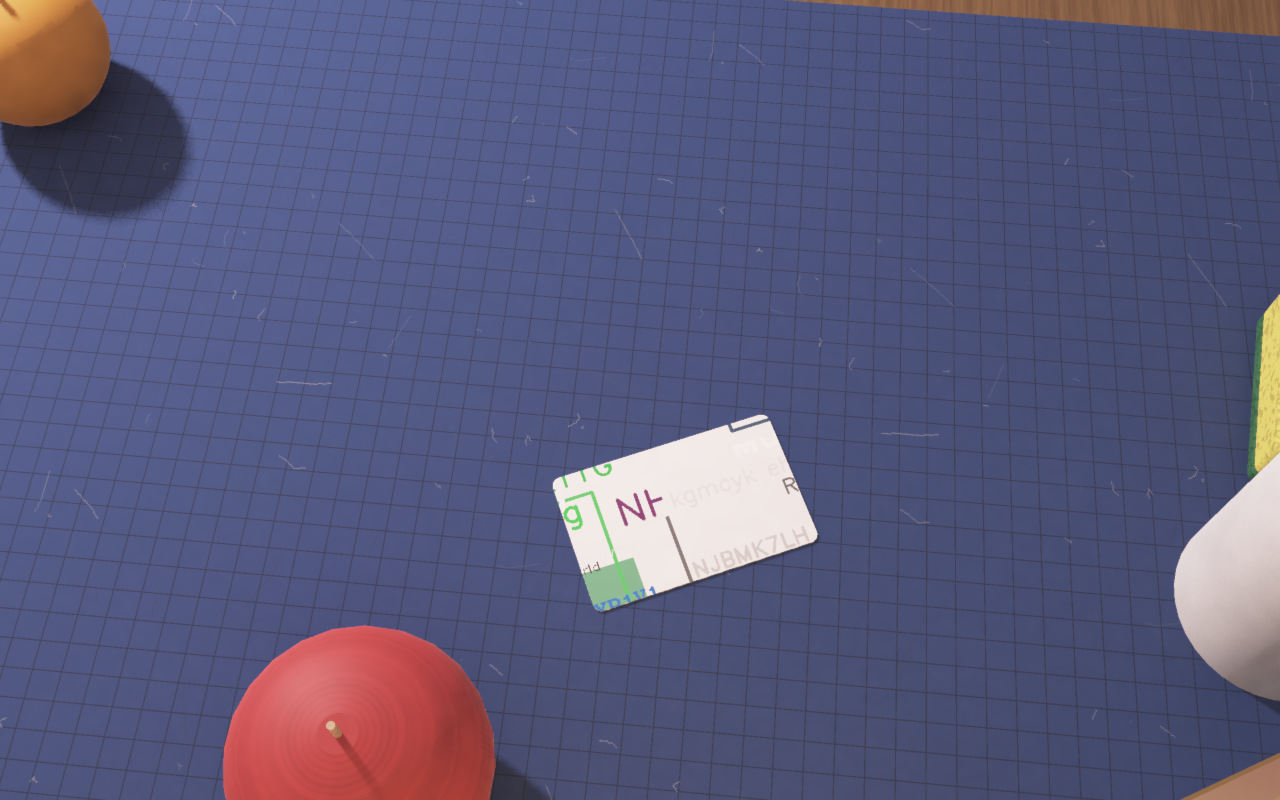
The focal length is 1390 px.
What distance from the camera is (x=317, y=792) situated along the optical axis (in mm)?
395

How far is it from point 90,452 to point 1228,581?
406 mm

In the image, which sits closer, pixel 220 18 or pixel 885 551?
pixel 885 551

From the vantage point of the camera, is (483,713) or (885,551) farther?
(885,551)

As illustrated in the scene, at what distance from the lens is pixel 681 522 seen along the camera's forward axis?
1.672 feet

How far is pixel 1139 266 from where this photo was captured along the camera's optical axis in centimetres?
55.9

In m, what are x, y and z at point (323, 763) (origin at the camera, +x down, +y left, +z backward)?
(0.104, 0.090, -0.397)

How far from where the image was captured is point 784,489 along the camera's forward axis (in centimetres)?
51.5

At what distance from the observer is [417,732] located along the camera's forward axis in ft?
1.330

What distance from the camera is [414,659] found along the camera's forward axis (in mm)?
422

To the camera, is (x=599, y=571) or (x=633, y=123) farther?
(x=633, y=123)

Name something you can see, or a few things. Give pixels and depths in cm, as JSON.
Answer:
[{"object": "card", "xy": [683, 512], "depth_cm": 51.1}]

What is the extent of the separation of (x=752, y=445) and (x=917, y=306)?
91 mm

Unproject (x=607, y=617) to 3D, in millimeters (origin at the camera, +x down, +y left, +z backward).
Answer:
(77, 12, -495)

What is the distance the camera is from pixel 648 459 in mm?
521

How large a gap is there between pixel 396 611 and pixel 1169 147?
369 millimetres

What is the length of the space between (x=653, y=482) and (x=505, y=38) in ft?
0.722

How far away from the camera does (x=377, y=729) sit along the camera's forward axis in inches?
15.82
